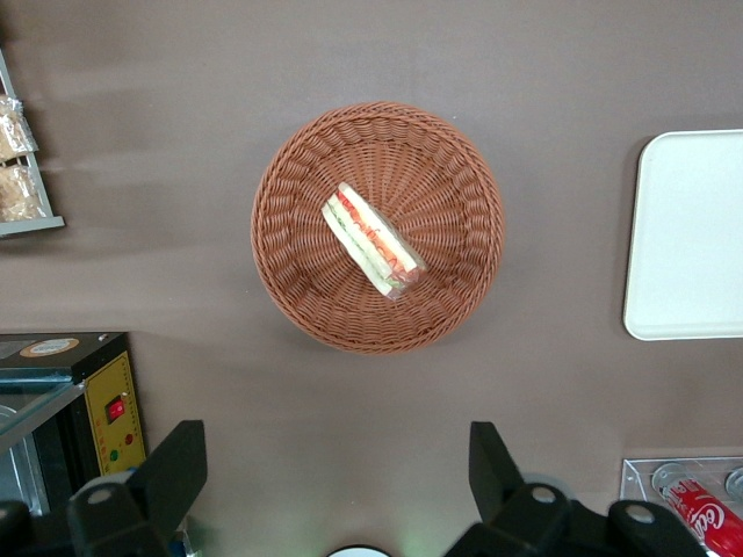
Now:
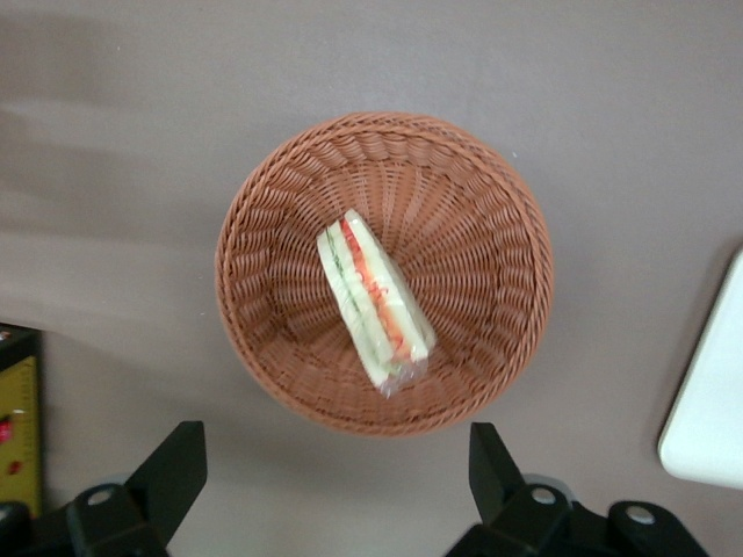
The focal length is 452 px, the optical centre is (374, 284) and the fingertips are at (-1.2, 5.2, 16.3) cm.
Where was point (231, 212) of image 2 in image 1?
[256, 202]
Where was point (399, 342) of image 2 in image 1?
[395, 261]
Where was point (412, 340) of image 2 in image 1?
[404, 257]
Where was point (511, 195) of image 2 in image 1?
[454, 144]
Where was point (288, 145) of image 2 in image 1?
[287, 144]
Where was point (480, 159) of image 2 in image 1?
[425, 123]
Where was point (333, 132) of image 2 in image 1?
[317, 128]
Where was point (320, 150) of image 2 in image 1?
[311, 143]
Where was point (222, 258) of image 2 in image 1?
[256, 238]
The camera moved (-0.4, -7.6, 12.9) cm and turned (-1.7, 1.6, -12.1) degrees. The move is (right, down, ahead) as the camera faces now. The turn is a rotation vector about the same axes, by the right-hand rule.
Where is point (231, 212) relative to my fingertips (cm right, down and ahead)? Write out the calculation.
Match in image 1: (256, 202)
Lens distortion: small
Corrected for the turn = (256, 202) rotated by (1.7, -1.6, 12.1) degrees = (263, 163)
Parallax in y = 163 - 212 = -49 px
Pixels from centre = 163 - 284 = -121 px
Depth = (focal length * move down - pixels from centre * move ahead) / parallax = (452 * (-7.6) - (-121) * 12.9) / (-49) = (-3435.2 - (-1560.9)) / (-49) = -1874.3 / (-49) = 38.3 cm
Right of the camera = (x - centre x) * depth / focal length = (231 - 374) * 38.3 / 452 = -12.1 cm
Down from the camera = (y - centre y) * depth / focal length = (212 - 284) * 38.3 / 452 = -6.1 cm
From the fingertips = (right, down, depth) - fingertips = (-12.1, -6.1, 38.3) - (-1.2, 5.2, 16.3) = (-10.9, -11.3, 22.0) cm
Between the fingers? no
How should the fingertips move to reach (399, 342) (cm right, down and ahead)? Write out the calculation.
Match in image 1: (395, 261)
Lens distortion: small
Corrected for the turn = (395, 261) rotated by (1.7, -1.6, 12.1) degrees = (388, 251)
Parallax in y = 251 - 342 = -91 px
Pixels from centre = 251 - 284 = -33 px
Depth = (focal length * move down - pixels from centre * move ahead) / parallax = (452 * (-7.6) - (-33) * 12.9) / (-91) = (-3435.2 - (-425.7)) / (-91) = -3009.5 / (-91) = 33.1 cm
Right of the camera = (x - centre x) * depth / focal length = (399 - 374) * 33.1 / 452 = 1.8 cm
Down from the camera = (y - centre y) * depth / focal length = (342 - 284) * 33.1 / 452 = 4.2 cm
From the fingertips = (right, down, depth) - fingertips = (1.8, 4.2, 33.1) - (-1.2, 5.2, 16.3) = (3.0, -1.0, 16.8) cm
Between the fingers? no
